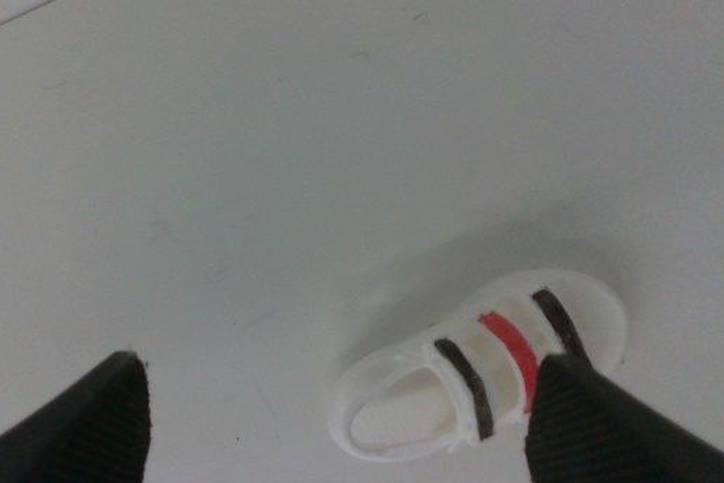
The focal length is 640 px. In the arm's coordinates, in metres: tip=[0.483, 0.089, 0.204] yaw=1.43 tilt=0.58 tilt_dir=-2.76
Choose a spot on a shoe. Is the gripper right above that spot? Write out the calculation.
Shoe: pixel (487, 370)
Going straight down, the gripper lands at: (432, 356)
Offset right in the picture ≈ 0.021 m
Offset up in the picture ≈ -0.005 m
Picture right, in the arm's axes = (cos(yaw), sin(yaw)) = (cos(1.43), sin(1.43)) = (0.140, 0.990)
Picture up, in the arm's axes = (-sin(yaw), cos(yaw)) = (-0.990, 0.140)
Move = offset right · picture right + offset up · picture up = 0.021 · (0.140, 0.990) + (-0.005) · (-0.990, 0.140) = (0.008, 0.020) m
Target = tip + move = (0.483, 0.089) + (0.008, 0.020) = (0.491, 0.109) m
Distance to move = √(0.008² + 0.020²) = 0.022 m
Lined up (within 0.02 m)? 0.022 ≥ 0.02, so no
